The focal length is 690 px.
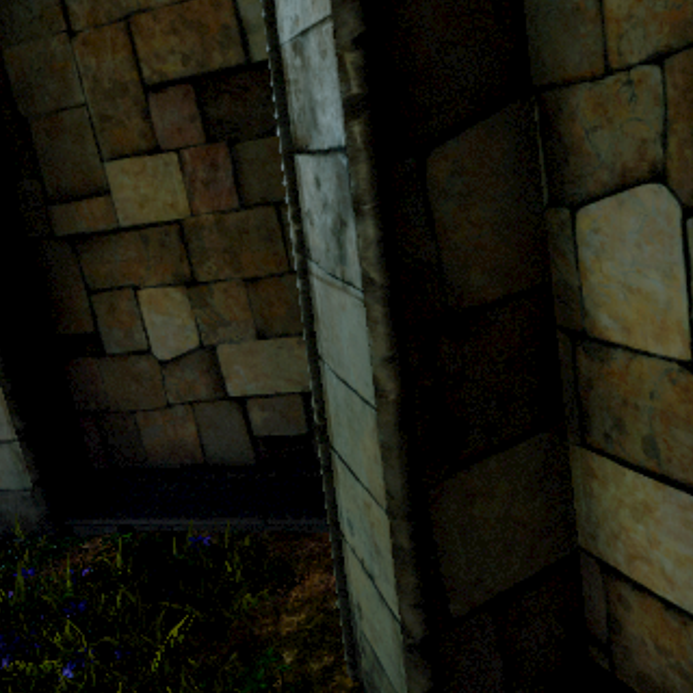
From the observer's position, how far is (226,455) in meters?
5.26

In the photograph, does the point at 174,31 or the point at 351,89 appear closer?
the point at 351,89

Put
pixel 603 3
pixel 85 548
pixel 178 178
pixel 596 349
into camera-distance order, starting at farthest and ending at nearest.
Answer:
pixel 85 548
pixel 178 178
pixel 596 349
pixel 603 3

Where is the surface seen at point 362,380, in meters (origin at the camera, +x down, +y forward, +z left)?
(0.10, 2.37, -0.07)

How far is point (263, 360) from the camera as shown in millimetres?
4864

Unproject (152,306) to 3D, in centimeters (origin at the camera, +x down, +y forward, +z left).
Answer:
(-31, 513, 129)

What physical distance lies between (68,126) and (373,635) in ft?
12.7

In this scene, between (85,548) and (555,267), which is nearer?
(555,267)

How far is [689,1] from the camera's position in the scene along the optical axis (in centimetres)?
153

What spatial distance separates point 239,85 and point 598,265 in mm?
2964

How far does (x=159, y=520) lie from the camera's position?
207 inches

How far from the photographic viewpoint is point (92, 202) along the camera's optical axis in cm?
508

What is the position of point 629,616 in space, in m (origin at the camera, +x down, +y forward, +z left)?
(0.98, 2.51, -1.04)

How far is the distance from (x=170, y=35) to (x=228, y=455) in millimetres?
2836

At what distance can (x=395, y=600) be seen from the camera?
2519 millimetres

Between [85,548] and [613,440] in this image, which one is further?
[85,548]

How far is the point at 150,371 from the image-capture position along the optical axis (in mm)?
5317

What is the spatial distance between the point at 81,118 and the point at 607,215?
4.01 meters

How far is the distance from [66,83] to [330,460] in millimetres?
3386

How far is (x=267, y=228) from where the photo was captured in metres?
4.53

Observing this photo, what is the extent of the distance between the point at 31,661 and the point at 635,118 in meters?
3.77

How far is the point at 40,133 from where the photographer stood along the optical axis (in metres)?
5.09

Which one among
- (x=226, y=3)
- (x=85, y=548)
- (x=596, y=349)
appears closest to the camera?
(x=596, y=349)
